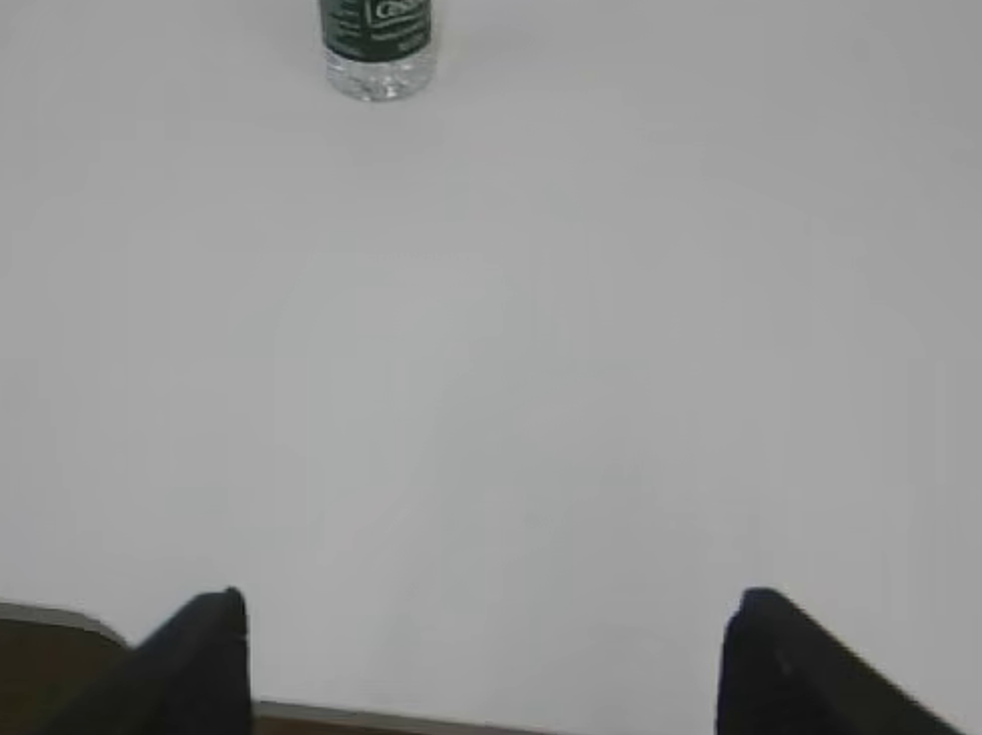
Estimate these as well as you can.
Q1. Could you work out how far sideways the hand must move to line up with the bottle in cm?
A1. left: 4.4

